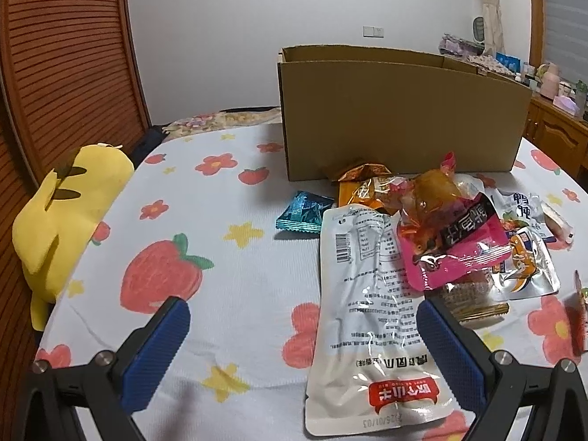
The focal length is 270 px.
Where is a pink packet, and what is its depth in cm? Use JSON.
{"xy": [452, 246], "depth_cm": 15.8}
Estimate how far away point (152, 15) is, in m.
1.331
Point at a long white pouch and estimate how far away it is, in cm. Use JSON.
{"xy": [373, 317], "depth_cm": 13.8}
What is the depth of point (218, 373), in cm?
12.9
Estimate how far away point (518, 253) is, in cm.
16.1
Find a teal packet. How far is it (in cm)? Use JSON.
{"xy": [301, 218], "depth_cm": 21.6}
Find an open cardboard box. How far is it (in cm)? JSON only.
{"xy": [400, 114], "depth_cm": 23.2}
